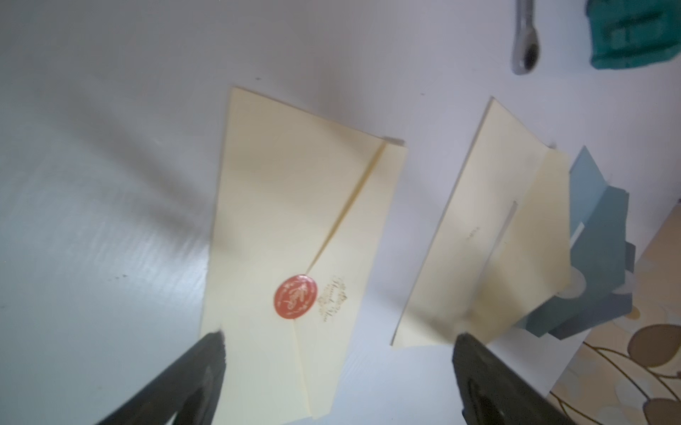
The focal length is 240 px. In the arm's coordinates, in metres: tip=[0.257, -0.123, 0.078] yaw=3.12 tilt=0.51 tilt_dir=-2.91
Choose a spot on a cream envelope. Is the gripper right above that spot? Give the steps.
Cream envelope: at (308, 177)
Where the gripper would land: (288, 262)
Error right in the picture ≈ 0.016 m
Error up in the picture ≈ 0.049 m
Picture right, in the arm's axes = (cos(yaw), sin(yaw)) = (cos(3.12), sin(3.12)) = (-1.000, 0.022)
Picture up, in the arm's axes = (-sin(yaw), cos(yaw)) = (-0.022, -1.000)
Move = error right × picture right + error up × picture up = 0.016 × (-1.000, 0.022) + 0.049 × (-0.022, -1.000) = (-0.017, -0.049) m
Goal = tip + move = (0.257, -0.123) + (-0.017, -0.049) = (0.240, -0.172) m
Length of the move = √((-0.017)² + (-0.049)²) = 0.052 m
Lined up (within 0.02 m)? 0.052 ≥ 0.02, so no
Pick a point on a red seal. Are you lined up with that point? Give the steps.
Red seal: at (296, 293)
Where the gripper would land: (288, 262)
Error right in the picture ≈ 0.003 m
Error up in the picture ≈ -0.023 m
Picture right, in the arm's axes = (cos(yaw), sin(yaw)) = (cos(3.12), sin(3.12)) = (-1.000, 0.022)
Picture up, in the arm's axes = (-sin(yaw), cos(yaw)) = (-0.022, -1.000)
Move = error right × picture right + error up × picture up = 0.003 × (-1.000, 0.022) + (-0.023) × (-0.022, -1.000) = (-0.002, 0.023) m
Goal = tip + move = (0.257, -0.123) + (-0.002, 0.023) = (0.255, -0.100) m
Length of the move = √((-0.002)² + 0.023²) = 0.023 m
Lined up (within 0.02 m)? 0.023 ≥ 0.02, so no
